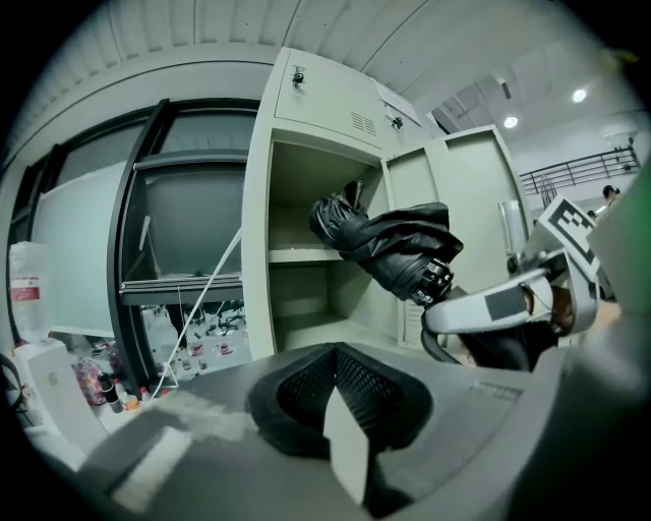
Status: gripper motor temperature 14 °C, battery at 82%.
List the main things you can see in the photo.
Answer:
There is an open pale metal locker, a crumpled black item, another gripper device with a black-and-white marker, a dark-framed window, some bottles and a white water dispenser.
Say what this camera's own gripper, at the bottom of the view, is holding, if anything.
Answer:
Nothing that can be seen.
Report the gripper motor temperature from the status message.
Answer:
14 °C
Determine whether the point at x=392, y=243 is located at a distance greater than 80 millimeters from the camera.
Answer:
yes
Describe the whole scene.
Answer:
An open pale metal locker stands beside a dark-framed window in a bright indoor space. A gripper device on the right is up against a crumpled, shiny black item in front of the locker's shelves. Bottles and a white dispenser with a clear jug are on the left, and a railing is visible in the background at the upper right.
